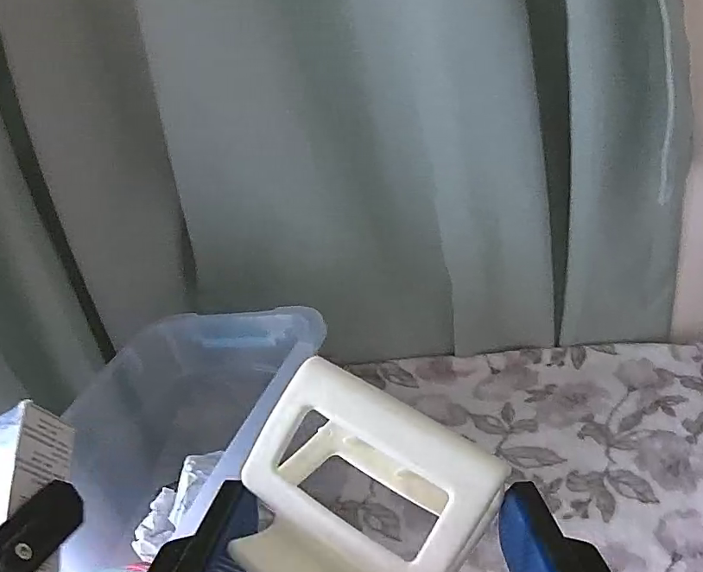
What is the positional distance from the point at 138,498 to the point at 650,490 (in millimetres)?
489

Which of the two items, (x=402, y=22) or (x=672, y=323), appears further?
(x=672, y=323)

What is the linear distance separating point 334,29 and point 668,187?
0.290 meters

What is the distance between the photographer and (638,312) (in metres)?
0.494

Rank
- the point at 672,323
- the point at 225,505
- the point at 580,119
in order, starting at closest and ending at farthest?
the point at 225,505, the point at 580,119, the point at 672,323

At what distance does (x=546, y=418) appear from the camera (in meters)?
0.464

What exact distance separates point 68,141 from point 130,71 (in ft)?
0.305

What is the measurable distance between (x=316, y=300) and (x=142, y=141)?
24.0 centimetres

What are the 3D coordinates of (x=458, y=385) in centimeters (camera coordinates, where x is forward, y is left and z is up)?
(54.1, -11.2, -10.4)

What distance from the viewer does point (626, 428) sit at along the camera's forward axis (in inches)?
16.61

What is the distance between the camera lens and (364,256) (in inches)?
20.07

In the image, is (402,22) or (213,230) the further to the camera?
(213,230)

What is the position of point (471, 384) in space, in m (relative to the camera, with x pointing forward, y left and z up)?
(0.536, -0.125, -0.102)

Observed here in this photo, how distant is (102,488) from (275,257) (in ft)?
0.903

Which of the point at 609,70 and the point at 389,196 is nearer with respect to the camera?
the point at 609,70

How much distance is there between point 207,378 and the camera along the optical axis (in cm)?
50.6

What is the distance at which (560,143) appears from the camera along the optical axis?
40.9 centimetres

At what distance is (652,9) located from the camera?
0.318m

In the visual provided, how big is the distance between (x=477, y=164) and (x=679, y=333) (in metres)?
0.303

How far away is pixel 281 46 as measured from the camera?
404mm

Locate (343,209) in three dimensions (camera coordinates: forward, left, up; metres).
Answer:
(0.483, 0.008, 0.070)

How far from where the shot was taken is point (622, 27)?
328 millimetres

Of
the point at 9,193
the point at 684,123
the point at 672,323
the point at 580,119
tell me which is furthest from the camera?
the point at 672,323
